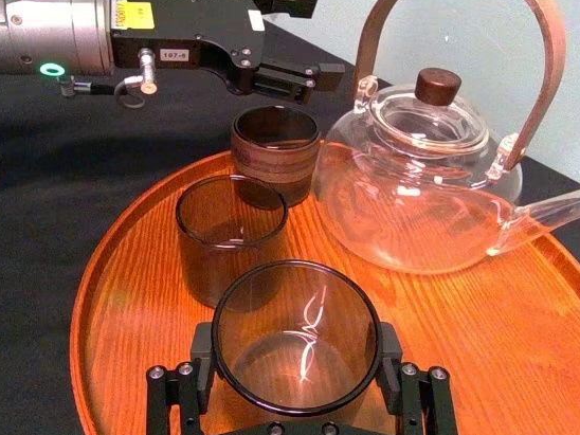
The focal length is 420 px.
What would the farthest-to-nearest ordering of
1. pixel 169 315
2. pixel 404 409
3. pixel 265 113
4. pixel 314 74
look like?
pixel 265 113
pixel 314 74
pixel 169 315
pixel 404 409

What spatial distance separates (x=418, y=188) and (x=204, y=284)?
145 millimetres

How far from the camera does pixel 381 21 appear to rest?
0.279 meters

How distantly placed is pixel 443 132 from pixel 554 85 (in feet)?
0.208

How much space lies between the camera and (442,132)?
26.6 cm

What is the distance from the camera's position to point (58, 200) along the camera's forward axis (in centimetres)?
33.4

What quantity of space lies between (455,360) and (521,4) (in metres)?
0.358

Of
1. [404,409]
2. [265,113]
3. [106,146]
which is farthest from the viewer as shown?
[106,146]

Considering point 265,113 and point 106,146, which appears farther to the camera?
point 106,146

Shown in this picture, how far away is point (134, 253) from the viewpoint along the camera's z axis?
0.292 meters

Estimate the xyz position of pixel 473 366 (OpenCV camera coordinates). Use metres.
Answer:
(0.108, 0.088, 0.247)

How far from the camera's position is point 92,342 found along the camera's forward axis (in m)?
0.237

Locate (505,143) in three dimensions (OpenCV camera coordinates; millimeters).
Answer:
(128, -44, 250)

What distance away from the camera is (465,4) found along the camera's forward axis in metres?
0.452

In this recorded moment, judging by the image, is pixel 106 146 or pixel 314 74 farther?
pixel 106 146

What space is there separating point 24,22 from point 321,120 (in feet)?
0.991

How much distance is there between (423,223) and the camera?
0.885 feet

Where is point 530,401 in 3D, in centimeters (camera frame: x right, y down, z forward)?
(13.3, 10.2, 23.3)

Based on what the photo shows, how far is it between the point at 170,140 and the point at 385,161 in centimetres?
23.6

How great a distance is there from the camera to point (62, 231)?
1.010 feet

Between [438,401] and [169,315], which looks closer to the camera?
[438,401]

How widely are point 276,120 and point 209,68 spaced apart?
8.5 centimetres

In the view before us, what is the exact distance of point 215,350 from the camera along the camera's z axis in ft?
0.535
